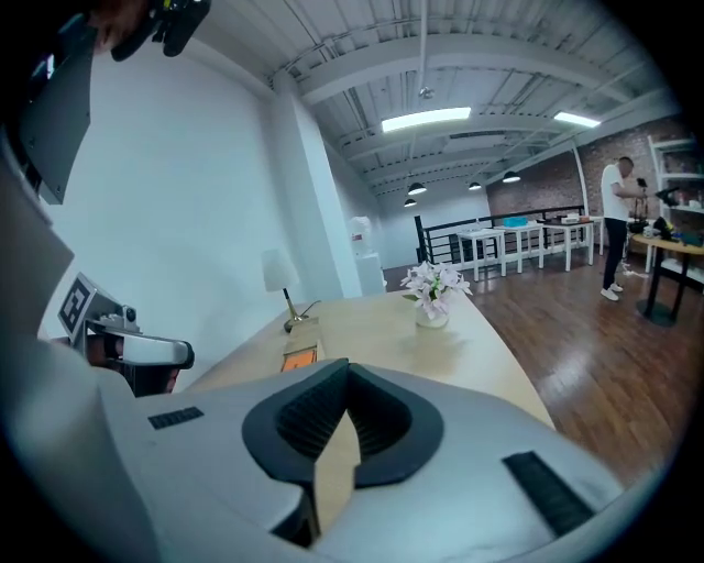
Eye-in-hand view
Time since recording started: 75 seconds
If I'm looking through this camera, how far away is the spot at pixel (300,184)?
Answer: 45.2 in.
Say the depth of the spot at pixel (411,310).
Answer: 24.9 in.
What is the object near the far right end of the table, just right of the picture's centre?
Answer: A vase of pale flowers
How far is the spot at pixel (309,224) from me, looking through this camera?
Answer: 48.4 in.
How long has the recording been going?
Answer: The recording has been going for 75 seconds.
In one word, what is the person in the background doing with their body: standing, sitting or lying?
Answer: Standing
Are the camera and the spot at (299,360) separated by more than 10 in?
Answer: Yes.
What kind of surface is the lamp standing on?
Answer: The lamp stands on a light wooden tabletop.
